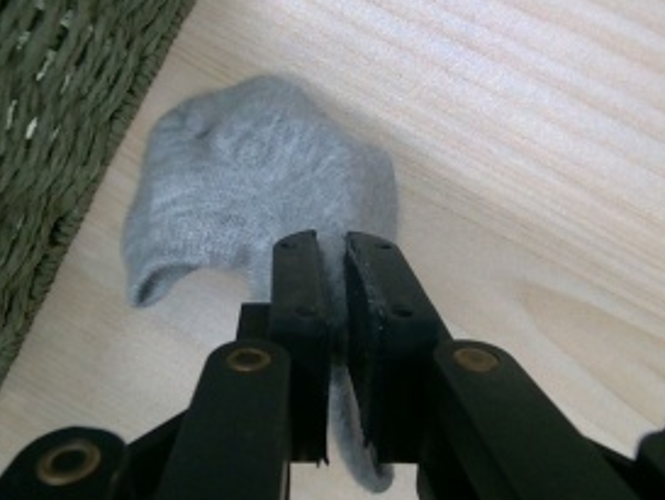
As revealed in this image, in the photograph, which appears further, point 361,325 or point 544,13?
point 544,13

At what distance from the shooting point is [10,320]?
155mm

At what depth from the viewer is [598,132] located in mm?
164

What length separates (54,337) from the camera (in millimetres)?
172

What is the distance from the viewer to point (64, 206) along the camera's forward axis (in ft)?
0.496

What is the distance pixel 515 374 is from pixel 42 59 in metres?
0.111

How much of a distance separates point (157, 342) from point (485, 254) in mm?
109

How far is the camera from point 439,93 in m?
0.164

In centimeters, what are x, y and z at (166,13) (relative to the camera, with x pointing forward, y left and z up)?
(14.9, 4.8, 6.9)

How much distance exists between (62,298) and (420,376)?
13.8 cm

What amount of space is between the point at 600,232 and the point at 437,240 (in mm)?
48

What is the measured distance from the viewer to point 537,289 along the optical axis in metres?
0.168

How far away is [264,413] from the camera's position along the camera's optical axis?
6.2cm

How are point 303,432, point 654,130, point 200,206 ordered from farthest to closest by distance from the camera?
point 654,130
point 200,206
point 303,432

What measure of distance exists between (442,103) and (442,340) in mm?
103

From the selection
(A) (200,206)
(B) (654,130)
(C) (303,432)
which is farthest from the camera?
(B) (654,130)

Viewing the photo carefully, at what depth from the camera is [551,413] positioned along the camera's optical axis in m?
0.064

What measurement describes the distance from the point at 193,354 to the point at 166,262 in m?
0.044

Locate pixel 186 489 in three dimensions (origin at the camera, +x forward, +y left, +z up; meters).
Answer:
(0.050, 0.014, -0.023)

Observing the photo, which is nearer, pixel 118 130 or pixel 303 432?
pixel 303 432

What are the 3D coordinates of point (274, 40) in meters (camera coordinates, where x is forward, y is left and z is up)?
(0.163, 0.018, 0.065)

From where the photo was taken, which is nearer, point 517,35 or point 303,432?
point 303,432

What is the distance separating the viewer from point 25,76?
0.107 meters
